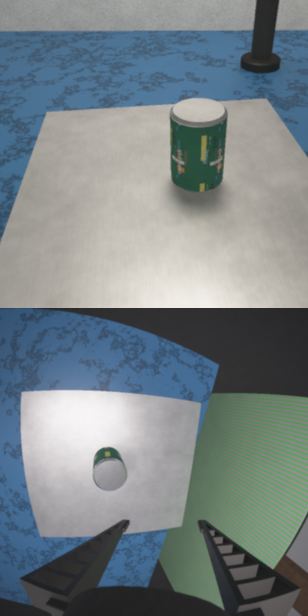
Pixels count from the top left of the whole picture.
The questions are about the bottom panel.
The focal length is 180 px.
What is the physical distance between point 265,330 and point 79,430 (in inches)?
77.85

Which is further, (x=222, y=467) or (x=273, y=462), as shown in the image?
(x=222, y=467)

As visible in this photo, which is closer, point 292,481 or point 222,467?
point 292,481

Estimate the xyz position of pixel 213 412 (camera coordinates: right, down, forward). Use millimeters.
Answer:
(313, -263, 884)

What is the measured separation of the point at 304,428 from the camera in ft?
1.335

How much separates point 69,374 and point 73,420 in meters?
0.114

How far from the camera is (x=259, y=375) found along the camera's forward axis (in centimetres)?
134.0

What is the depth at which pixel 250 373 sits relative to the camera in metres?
1.302

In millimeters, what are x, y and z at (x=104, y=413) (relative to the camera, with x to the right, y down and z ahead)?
(-125, -119, 419)

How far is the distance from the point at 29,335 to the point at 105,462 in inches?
15.43

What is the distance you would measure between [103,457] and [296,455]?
554mm

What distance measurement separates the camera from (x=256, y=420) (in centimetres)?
60.4

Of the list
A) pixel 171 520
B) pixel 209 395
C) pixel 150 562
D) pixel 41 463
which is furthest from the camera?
pixel 150 562

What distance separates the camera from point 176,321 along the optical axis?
99.9cm

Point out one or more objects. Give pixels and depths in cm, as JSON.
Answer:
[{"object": "can", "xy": [109, 469], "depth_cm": 35.4}]

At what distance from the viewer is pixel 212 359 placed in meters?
1.172

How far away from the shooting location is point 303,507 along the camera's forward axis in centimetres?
37.9

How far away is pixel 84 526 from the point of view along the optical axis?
49.6 centimetres
